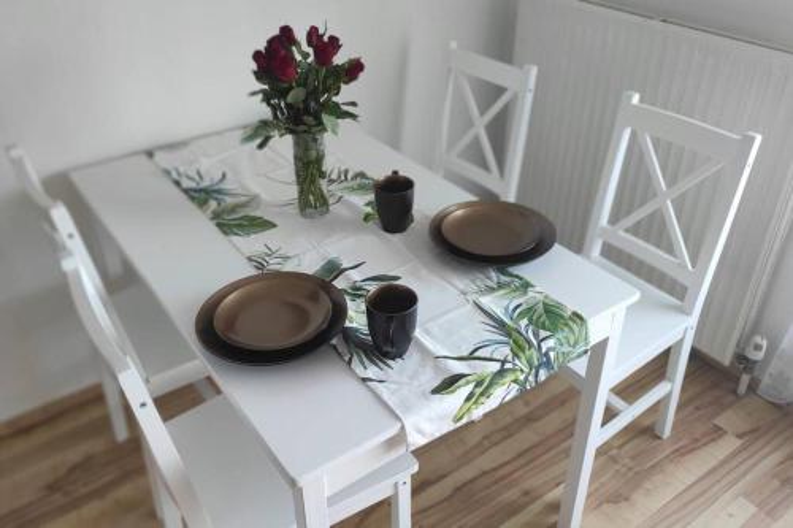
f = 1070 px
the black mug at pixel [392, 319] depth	1.8 m
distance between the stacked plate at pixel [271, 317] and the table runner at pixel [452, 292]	0.3 m
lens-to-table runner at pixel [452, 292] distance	2.0 m
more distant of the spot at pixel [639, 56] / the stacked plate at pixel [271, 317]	The spot at pixel [639, 56]
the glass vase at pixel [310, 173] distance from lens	2.2 m
